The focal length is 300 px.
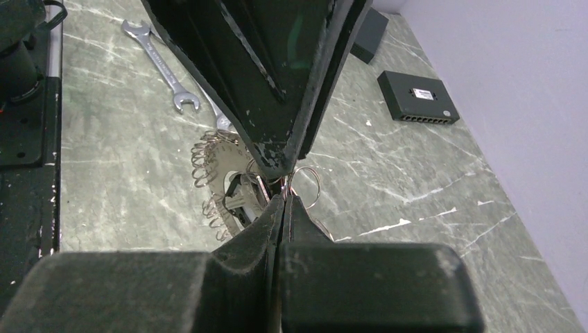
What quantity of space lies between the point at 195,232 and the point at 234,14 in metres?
0.284

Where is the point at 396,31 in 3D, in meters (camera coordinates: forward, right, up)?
(0.718, 0.234, 0.320)

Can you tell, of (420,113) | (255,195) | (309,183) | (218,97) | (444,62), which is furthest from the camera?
(444,62)

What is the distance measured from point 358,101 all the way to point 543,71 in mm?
328

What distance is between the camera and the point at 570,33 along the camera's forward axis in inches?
19.28

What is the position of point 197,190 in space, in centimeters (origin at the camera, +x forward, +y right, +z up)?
(35.5, -12.0, -3.0)

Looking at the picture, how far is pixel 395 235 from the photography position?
1.430 ft

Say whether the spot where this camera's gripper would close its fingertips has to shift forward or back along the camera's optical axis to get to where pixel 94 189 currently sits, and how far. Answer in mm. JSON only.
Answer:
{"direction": "forward", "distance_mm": 163}

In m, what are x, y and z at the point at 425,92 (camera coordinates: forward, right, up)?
(0.596, 0.251, 0.144)

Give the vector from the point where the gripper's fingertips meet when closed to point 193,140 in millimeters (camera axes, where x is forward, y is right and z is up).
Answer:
(232, -128, 50)

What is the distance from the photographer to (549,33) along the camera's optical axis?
0.513 meters

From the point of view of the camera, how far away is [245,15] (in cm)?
9.4

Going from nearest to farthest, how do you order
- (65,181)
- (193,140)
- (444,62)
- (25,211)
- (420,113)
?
(25,211)
(65,181)
(193,140)
(420,113)
(444,62)

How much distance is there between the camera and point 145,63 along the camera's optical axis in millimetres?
407

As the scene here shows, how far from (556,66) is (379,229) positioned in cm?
42.4

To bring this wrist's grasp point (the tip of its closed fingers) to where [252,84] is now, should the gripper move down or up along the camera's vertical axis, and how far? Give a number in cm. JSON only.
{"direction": "up", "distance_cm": 4.8}

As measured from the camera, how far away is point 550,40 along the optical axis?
0.513 metres

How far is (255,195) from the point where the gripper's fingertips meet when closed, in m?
0.033

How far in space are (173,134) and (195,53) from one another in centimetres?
29.9

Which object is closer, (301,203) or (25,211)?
(301,203)

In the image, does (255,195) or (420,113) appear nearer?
(255,195)

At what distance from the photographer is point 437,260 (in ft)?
0.109

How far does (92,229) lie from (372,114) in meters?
0.444

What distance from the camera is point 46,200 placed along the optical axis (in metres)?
0.290

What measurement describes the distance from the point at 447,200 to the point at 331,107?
255 millimetres

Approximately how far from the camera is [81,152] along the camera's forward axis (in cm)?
32.4
